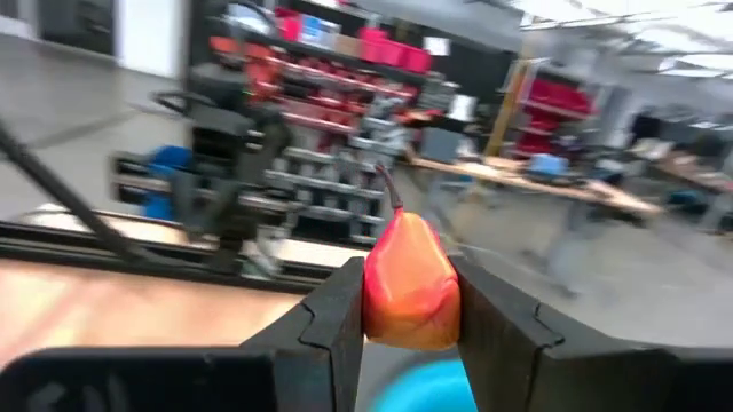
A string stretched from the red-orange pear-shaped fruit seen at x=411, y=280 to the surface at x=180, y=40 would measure 530 cm.
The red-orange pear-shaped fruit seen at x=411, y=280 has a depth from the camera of 9 cm.
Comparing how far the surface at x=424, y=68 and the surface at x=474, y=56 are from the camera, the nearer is the surface at x=424, y=68.
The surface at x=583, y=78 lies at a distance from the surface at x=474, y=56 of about 157 cm.
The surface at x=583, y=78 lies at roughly 474 cm from the camera.
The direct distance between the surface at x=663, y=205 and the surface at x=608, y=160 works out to 127 cm.
